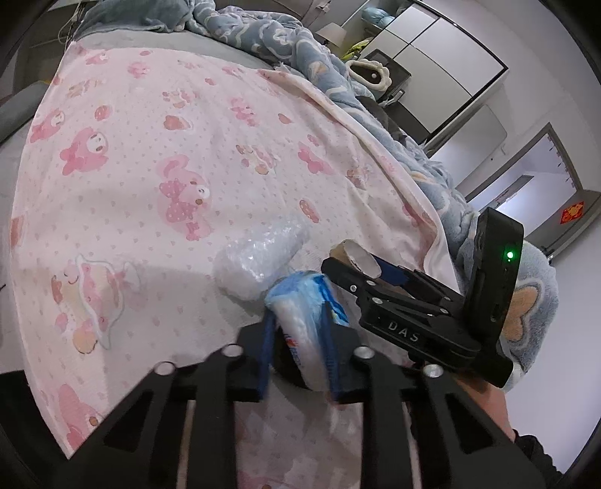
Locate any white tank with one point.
White tank not visible
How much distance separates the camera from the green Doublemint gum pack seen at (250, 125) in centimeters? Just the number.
Green Doublemint gum pack not found
What's the camera depth reading for the soft tissue pack seen at (308, 312) in centimeters? Just the number.
10.7
